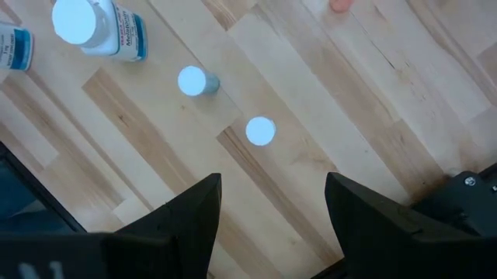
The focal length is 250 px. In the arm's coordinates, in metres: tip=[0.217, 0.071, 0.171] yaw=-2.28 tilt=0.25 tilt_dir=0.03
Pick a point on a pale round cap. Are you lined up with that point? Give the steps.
Pale round cap: pixel (261, 127)
Spot straight below the gripper: (289, 131)
Error right in the image ~ -0.024 m
Error up in the image ~ 0.011 m
Image right, in the arm's axes = (cos(yaw), sin(yaw)) = (cos(-2.28), sin(-2.28)) = (-0.651, -0.759)
Image up, in the arm's axes = (-sin(yaw), cos(yaw)) = (0.759, -0.651)
Move = error right * image right + error up * image up = -0.024 * (-0.651, -0.759) + 0.011 * (0.759, -0.651) = (0.024, 0.011) m
Goal = tip + move = (0.217, 0.071) + (0.024, 0.011) = (0.241, 0.082) m
Distance to move = sqrt(0.024**2 + 0.011**2) = 0.026 m
Lined up (within 0.02 m)? 0.026 >= 0.02, so no
